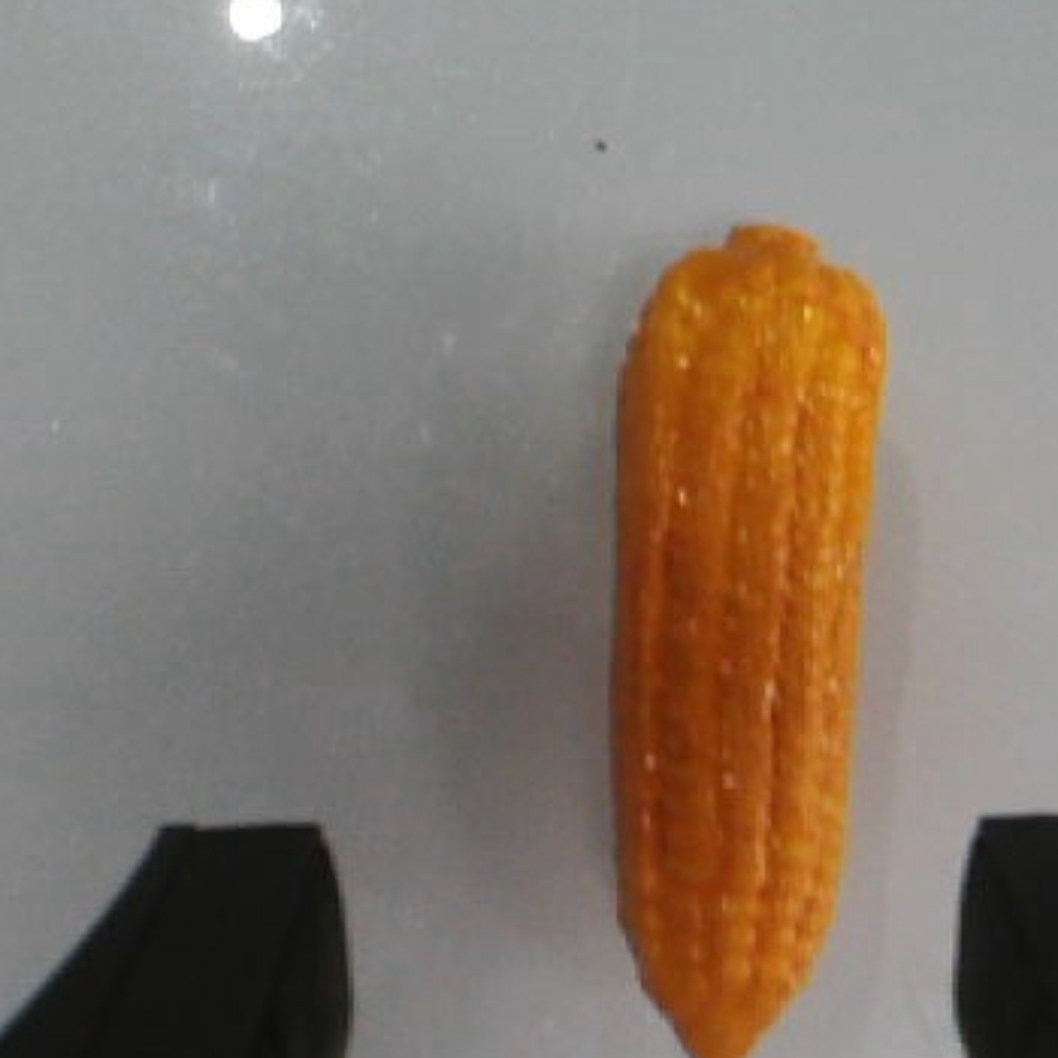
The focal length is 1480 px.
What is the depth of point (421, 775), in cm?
27.4
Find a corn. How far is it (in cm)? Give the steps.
Position in the image: (751, 382)
Endpoints: (697, 1055), (763, 226)
Size in the image = √((763 - 697)² + (1055 - 226)²) = 832 px
True size ≈ 14.0 cm
Depth = focal length · true size / size in the image = 1480 · 14.0 / 832 = 24.9 cm
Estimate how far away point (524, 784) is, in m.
0.274
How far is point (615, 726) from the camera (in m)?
0.247
